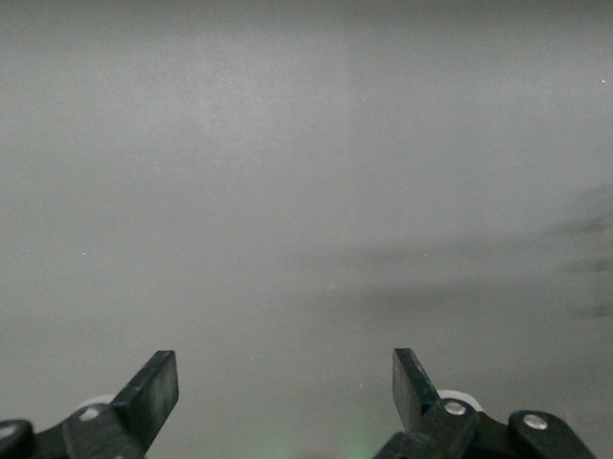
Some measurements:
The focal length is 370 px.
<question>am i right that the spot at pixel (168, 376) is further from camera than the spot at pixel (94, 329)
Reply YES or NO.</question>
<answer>NO</answer>
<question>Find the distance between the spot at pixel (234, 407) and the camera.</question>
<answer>64.1 cm</answer>
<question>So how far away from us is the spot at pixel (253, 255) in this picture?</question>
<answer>59.0 cm</answer>
